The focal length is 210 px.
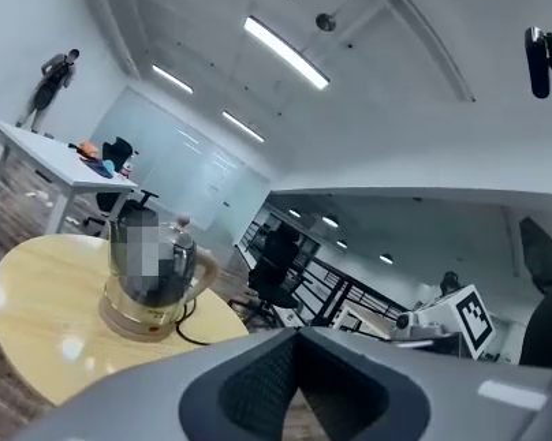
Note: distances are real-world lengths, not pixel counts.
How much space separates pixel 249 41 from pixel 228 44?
0.623 m

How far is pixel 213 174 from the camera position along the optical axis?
5.745 meters

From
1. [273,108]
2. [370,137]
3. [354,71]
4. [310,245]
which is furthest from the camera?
[310,245]

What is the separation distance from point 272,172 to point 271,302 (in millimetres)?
4833

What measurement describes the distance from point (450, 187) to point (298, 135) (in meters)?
4.585

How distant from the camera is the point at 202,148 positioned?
5566 mm

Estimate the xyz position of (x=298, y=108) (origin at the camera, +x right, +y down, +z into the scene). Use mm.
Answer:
(460, -2514, 4309)

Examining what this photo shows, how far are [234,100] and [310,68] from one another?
4.013m

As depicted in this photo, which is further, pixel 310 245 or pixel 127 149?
pixel 310 245

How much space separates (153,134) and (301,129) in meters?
3.897

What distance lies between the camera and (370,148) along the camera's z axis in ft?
9.755

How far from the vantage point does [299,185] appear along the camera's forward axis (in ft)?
15.274

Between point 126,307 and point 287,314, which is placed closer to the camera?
point 126,307

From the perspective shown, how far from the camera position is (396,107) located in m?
2.580

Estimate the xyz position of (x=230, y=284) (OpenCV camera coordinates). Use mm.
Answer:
(-708, 971, 3052)

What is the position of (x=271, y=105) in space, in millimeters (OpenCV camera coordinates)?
(-165, -2887, 4872)

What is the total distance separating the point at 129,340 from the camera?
0.299 meters

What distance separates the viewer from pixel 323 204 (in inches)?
243.09

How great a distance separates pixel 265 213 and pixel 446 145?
518.7 centimetres

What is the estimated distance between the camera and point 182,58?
437.0 centimetres

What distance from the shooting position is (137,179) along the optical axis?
494.9 cm

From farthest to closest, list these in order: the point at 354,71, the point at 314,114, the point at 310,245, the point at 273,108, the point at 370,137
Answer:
the point at 310,245 → the point at 273,108 → the point at 314,114 → the point at 370,137 → the point at 354,71

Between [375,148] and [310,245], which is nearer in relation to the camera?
[375,148]
